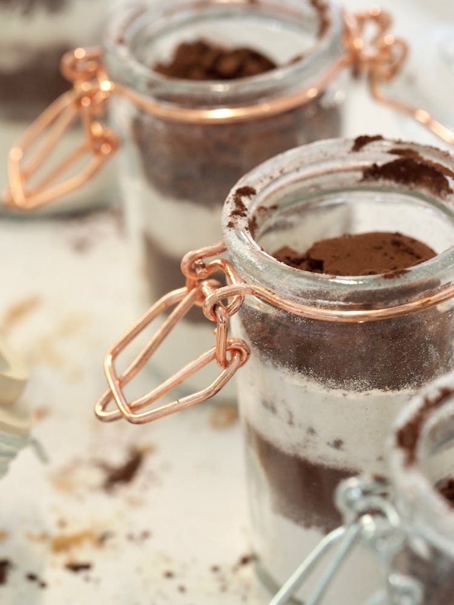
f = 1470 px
Operator: Distance of the cocoa powder mound located at 358,255 from the lens?
Robot: The scene depth at the cocoa powder mound located at 358,255 is 36.0 cm.
Operator: Compute the depth of the copper wire clasp located at 218,353 in camera coordinates.
Robot: The image puts the copper wire clasp located at 218,353 at a depth of 34.4 cm.
Operator: Any idea how far the cocoa powder mound located at 358,255 is from the copper wire clasp located at 218,353?
Robot: Taking depth into account, the cocoa powder mound located at 358,255 and the copper wire clasp located at 218,353 are 4.5 cm apart.
Operator: How far is point 308,165 from where the picture was taken?
Robot: In camera coordinates, point 308,165 has a depth of 36.6 cm.
Operator: Work out whether point 159,162 or point 347,329 is the more distant one.
Robot: Of the two, point 159,162 and point 347,329, the farther is point 159,162.
Operator: What's the camera depth reading for point 252,120?
Robot: Seen from the camera, point 252,120 lies at a depth of 40.9 cm.
